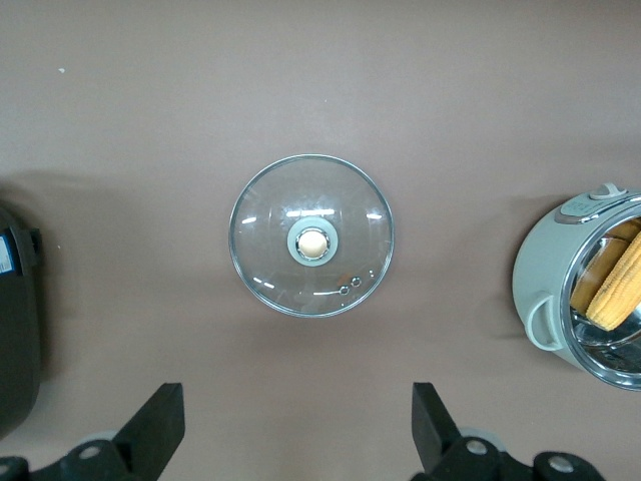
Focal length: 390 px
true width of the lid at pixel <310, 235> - 23.7 centimeters
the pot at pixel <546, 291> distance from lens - 48.0 centimeters
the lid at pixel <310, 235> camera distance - 53.0 centimeters
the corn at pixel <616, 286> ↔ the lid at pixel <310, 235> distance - 40.0 centimeters
